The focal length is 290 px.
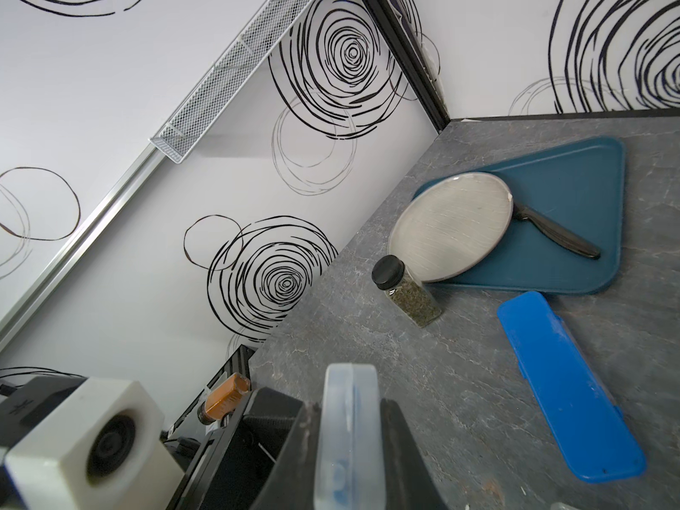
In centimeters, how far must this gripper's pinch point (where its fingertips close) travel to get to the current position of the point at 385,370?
32.8

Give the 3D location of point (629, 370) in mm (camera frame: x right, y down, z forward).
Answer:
(247, 92, 235)

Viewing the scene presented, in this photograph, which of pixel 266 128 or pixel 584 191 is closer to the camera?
pixel 584 191

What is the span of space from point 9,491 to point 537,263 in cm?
42.1

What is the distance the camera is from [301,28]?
55.5 centimetres

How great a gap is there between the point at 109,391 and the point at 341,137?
24.51 inches

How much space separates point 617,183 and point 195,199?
0.671m

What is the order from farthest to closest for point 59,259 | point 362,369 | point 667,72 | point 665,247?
point 59,259, point 667,72, point 665,247, point 362,369

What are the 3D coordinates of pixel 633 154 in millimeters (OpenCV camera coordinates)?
(352, -112, 330)

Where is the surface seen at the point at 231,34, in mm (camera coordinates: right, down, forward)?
(-193, -368, 515)

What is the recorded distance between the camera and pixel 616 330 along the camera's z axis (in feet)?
0.836

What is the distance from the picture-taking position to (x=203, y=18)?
1.624 ft

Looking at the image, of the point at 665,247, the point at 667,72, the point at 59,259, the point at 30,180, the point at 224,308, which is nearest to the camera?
the point at 665,247

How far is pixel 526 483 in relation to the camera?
0.241m

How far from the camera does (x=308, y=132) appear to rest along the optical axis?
623 millimetres

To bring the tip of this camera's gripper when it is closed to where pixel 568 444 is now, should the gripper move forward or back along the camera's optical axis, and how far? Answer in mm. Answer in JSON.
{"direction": "forward", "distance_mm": 129}

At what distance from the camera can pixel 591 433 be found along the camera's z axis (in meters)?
0.218

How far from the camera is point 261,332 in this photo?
736 mm

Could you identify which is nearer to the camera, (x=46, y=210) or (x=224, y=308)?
(x=46, y=210)

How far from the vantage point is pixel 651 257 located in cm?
26.6

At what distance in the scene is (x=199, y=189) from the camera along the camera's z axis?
584mm

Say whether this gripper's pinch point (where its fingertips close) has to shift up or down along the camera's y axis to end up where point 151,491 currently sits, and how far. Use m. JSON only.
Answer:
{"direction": "down", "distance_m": 0.046}

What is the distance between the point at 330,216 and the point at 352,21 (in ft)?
1.252

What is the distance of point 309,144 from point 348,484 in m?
0.633

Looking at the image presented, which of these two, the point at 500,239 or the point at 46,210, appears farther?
the point at 46,210

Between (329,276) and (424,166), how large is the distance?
0.309 m

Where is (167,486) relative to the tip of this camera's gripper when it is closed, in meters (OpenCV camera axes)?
(-0.085, 0.052, 0.042)
